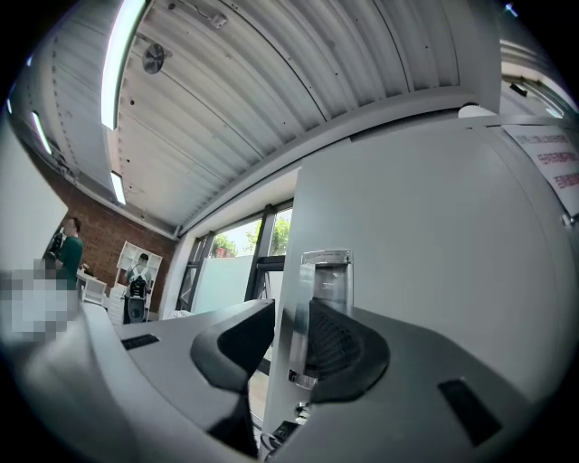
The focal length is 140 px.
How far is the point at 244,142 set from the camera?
1.177m

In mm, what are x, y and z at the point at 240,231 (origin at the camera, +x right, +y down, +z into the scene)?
(-738, -41, 1949)

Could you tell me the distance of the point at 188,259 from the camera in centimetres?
286.7

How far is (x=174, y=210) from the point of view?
255.0 centimetres

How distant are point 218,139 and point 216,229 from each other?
1.728 metres

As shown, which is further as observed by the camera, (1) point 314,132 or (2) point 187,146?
(2) point 187,146

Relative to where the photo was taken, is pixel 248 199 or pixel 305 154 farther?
pixel 248 199

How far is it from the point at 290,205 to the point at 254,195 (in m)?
0.420

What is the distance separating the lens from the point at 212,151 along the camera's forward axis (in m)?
1.272

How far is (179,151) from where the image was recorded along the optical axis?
1.235m

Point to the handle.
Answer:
[326, 276]

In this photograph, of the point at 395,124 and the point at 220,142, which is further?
the point at 220,142

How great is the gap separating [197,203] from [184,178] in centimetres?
64.5

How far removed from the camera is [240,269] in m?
1.546

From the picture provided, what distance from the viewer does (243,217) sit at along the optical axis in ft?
6.319

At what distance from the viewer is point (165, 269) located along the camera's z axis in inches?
116.26

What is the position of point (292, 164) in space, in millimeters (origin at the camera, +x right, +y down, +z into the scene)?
(22, -622, 1139)

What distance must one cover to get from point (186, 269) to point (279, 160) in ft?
10.754
